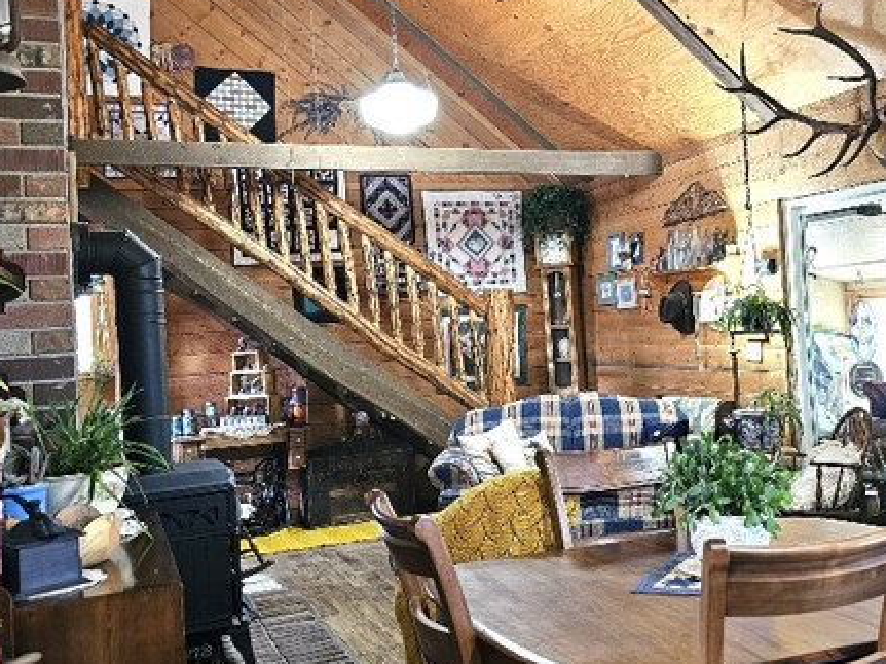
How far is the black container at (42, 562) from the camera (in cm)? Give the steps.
Edge pixels: (36, 513), (36, 598)
True size ≈ 16.9 cm
Size in pixels = 598 - 513 = 85 px
Focal length ≈ 1000 px
Depth = focal length · true size / size in pixels = 1000 · 16.9 / 85 = 198.8 cm
